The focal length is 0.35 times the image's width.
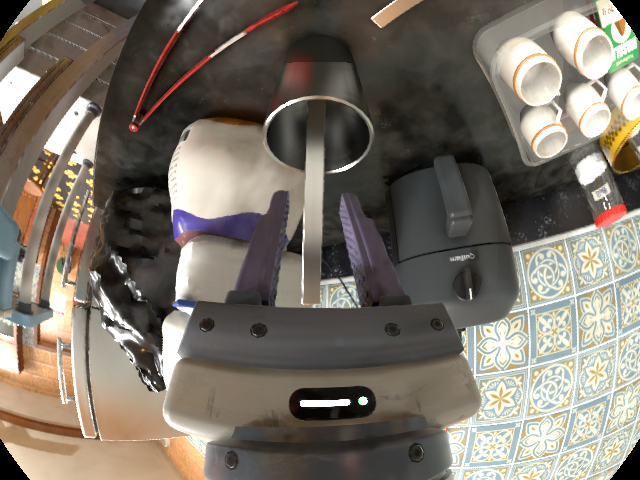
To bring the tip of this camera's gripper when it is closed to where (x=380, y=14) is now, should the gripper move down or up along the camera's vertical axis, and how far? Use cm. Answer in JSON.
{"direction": "up", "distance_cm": 18.4}

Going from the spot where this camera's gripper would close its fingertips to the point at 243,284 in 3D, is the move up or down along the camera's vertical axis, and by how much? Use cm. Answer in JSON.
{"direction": "down", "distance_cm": 4.5}

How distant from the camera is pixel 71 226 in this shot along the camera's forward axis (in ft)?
7.64

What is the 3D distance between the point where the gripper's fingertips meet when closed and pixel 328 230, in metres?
0.48

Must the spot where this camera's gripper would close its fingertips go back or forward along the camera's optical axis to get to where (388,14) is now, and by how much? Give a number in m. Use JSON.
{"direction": "back", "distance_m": 0.035}

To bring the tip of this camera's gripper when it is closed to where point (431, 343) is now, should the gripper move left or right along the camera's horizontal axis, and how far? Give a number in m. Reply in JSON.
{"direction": "right", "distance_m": 0.035}

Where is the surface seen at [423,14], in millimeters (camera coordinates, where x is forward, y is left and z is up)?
(124, -100, 218)

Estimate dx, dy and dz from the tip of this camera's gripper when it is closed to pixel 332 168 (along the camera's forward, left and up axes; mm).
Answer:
(19, -14, 32)

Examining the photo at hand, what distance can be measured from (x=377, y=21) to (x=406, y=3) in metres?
0.04

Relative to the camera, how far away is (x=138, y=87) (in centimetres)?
17.9

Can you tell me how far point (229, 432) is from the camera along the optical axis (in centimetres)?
3.3

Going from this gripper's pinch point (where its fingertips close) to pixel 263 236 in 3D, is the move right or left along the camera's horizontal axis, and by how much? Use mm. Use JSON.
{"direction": "left", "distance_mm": 24}

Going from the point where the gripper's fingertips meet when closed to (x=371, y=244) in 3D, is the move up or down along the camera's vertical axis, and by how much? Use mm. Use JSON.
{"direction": "down", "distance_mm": 30}

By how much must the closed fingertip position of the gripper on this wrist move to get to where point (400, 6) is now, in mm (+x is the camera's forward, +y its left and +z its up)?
(-46, -78, 188)

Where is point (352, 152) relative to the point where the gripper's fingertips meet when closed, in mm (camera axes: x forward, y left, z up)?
(11, -31, 44)

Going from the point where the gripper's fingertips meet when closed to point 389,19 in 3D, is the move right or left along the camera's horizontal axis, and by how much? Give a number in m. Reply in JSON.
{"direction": "right", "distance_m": 0.070}

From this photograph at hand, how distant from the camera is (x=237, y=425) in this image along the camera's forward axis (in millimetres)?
34

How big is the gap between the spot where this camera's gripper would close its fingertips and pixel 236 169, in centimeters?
11.9
